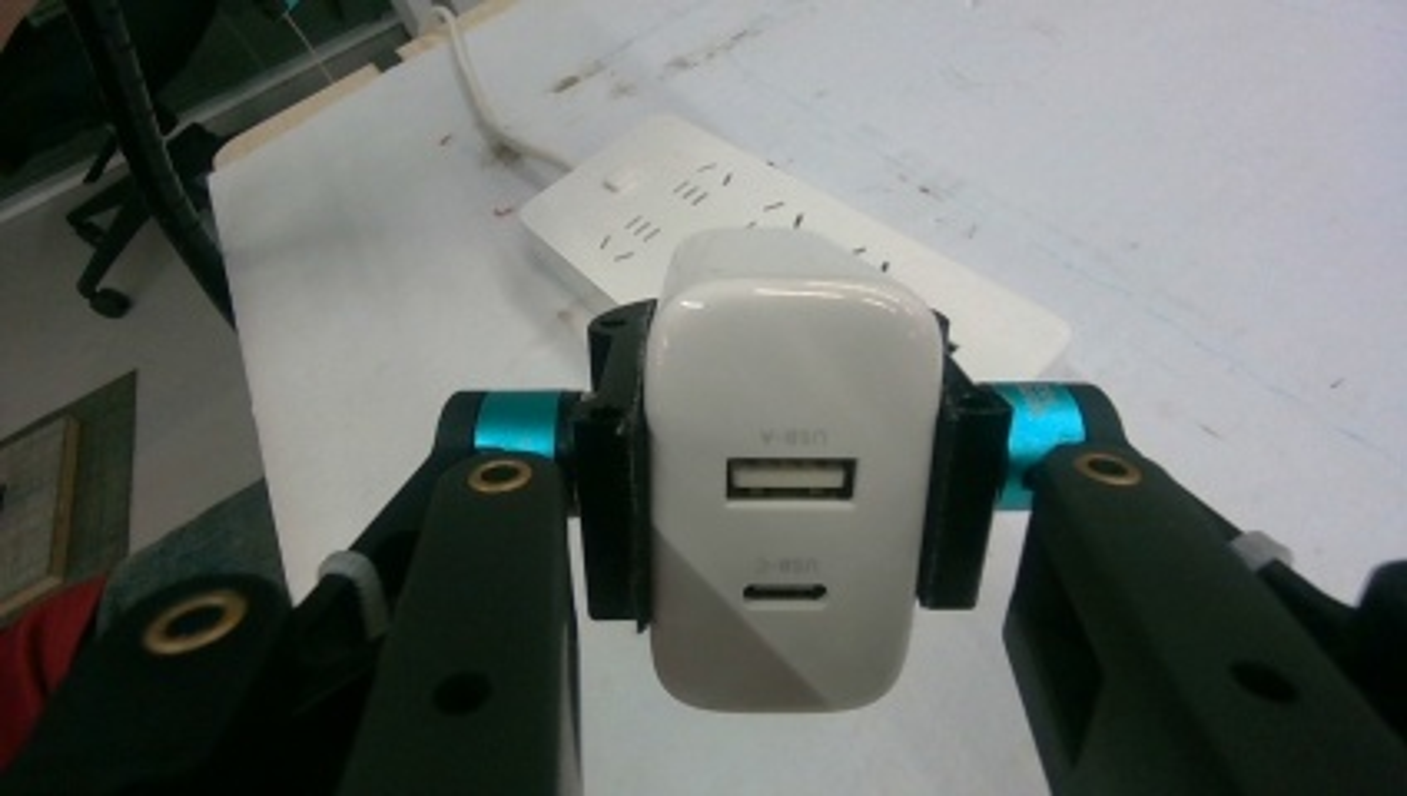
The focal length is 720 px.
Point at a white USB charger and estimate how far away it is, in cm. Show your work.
Location: (774, 505)
Edge pixels: (652, 470), (927, 470)
Size in the image = 927 − 652 = 275 px
Actual size ≈ 3.4 cm
Depth = focal length × actual size / size in the image = 720 × 3.4 / 275 = 8.9 cm
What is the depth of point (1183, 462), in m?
0.21
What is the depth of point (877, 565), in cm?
9.2
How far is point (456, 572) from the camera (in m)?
0.06
